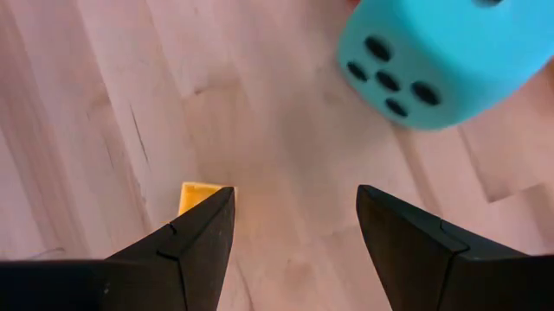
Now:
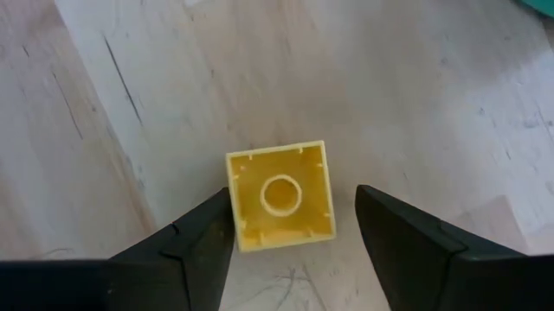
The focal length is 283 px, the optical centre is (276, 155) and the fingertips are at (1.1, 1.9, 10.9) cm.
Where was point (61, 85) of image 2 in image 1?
[106, 139]
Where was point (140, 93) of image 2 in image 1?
[150, 147]
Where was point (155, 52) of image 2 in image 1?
[160, 123]
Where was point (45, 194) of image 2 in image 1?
[88, 201]
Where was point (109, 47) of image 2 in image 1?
[134, 119]
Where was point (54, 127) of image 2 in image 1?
[98, 163]
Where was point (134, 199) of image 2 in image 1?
[139, 208]
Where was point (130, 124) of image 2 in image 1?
[142, 164]
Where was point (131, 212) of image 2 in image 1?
[136, 215]
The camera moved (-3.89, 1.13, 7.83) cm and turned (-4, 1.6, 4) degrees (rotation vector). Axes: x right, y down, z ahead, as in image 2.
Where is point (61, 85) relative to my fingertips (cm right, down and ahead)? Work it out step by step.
Match in image 1: (106, 139)
Lens distortion: small
With the camera's turn undone = (106, 139) rotated by (4, -1.6, -4) degrees = (93, 131)
Shift in y = 131 - 85 = 46 px
Pixels from centre = 131 - 155 = -24 px
Depth = (focal length * move down - pixels from centre * move ahead) / shift = (283 * 1.13 - (-24) * 7.83) / 46 = (319.79 - (-187.92)) / 46 = 507.71 / 46 = 11.0 cm
Right of the camera ≈ -8.5 cm
Down from the camera ≈ -2.8 cm
From the fingertips = (right, down, depth) - fingertips = (-8.5, -2.8, 11.0) - (1.1, 1.9, 10.9) = (-9.6, -4.7, 0.1) cm
Would the fingertips close on that exact spot? no
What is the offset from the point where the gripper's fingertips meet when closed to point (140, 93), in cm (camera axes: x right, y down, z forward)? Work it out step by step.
Match in image 1: (150, 147)
Lens distortion: small
With the camera's turn undone = (150, 147) rotated by (4, -1.6, -4) degrees = (139, 136)
Shift in y = 136 - 93 = 43 px
Pixels from centre = 136 - 155 = -19 px
Depth = (focal length * move down - pixels from centre * move ahead) / shift = (283 * 1.13 - (-19) * 7.83) / 43 = (319.79 - (-148.77)) / 43 = 468.56 / 43 = 10.9 cm
Right of the camera = (x - centre x) * depth / focal length = (140 - 276) * 10.9 / 283 = -5.2 cm
Down from the camera = (y - centre y) * depth / focal length = (93 - 155) * 10.9 / 283 = -2.4 cm
From the fingertips = (right, down, depth) - fingertips = (-5.2, -2.4, 10.9) - (1.1, 1.9, 10.9) = (-6.3, -4.3, 0.0) cm
Would the fingertips close on that exact spot? no
